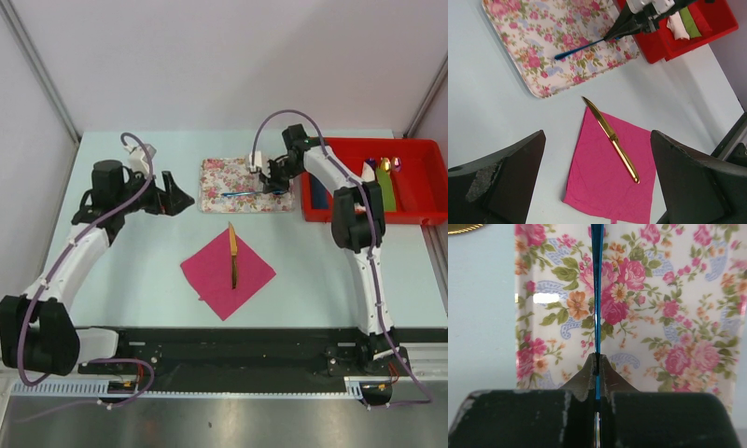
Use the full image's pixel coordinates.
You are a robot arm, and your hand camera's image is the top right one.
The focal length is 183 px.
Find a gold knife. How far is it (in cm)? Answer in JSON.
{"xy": [612, 138], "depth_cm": 38.5}
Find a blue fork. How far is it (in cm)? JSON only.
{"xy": [583, 47], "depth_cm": 40.2}
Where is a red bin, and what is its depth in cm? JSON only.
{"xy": [709, 28], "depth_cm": 63.6}
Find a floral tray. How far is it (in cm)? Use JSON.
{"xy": [523, 42], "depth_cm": 34.4}
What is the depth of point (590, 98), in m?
0.386
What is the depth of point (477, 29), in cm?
31.4
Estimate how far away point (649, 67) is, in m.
0.492
